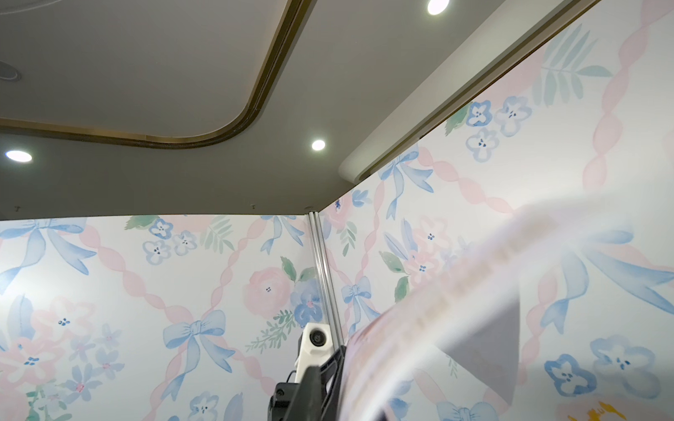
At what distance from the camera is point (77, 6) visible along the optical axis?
1367 millimetres

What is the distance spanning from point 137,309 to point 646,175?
98.5 cm

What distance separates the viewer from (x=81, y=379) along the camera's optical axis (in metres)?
0.590

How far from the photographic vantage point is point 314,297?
0.938 m

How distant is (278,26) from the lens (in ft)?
5.746

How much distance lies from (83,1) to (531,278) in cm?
201.5

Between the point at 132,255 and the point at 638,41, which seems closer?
the point at 638,41

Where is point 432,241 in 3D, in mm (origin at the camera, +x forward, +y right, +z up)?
(642, 222, -68)

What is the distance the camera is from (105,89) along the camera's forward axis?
68.87 inches

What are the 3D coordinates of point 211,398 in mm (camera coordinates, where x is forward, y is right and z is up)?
(691, -313, -440)

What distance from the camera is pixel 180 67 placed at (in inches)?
70.36

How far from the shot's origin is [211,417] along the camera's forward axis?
677 mm

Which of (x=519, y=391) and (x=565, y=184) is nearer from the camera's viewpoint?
(x=565, y=184)

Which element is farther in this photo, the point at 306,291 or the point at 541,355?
the point at 306,291

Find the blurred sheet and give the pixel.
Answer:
(437, 318)

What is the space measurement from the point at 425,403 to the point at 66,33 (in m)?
2.135

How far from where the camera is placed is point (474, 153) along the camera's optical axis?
560 millimetres

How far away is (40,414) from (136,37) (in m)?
1.672
